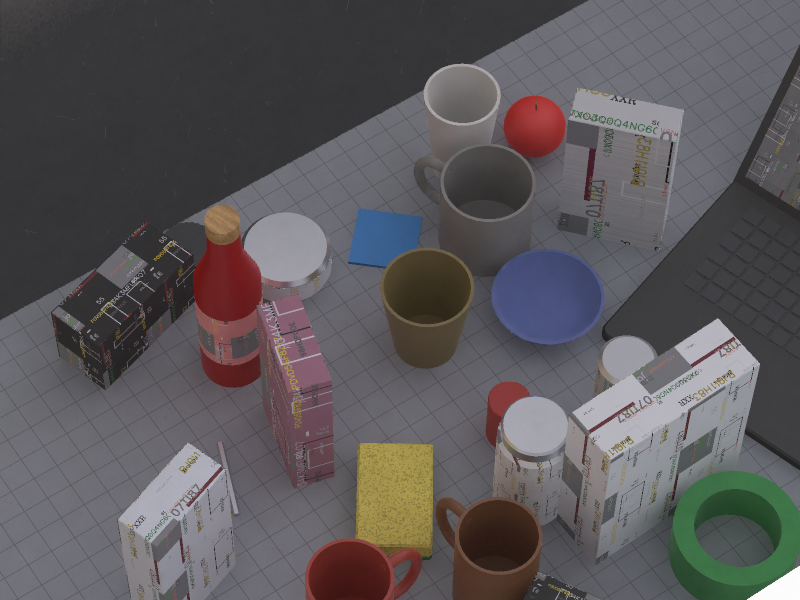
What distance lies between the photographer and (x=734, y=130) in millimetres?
2655

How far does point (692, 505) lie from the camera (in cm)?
238.1

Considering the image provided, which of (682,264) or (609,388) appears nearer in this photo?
(609,388)

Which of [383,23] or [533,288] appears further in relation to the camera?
[383,23]

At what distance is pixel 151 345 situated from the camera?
2.520 m

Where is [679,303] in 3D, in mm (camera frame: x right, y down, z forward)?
(259, 3, 2535)

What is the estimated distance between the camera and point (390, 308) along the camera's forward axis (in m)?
2.434

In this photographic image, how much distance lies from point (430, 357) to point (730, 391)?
31.5 centimetres

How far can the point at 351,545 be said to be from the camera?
2298mm

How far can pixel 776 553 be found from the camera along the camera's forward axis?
2357mm

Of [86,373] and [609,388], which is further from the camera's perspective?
[86,373]

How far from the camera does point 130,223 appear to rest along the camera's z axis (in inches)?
118.02

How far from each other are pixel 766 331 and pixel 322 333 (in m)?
0.409

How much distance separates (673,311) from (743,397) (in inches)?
8.65

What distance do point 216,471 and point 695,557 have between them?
0.426 meters

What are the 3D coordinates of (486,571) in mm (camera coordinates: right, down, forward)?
(72, 226, 2279)

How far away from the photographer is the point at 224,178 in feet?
9.986
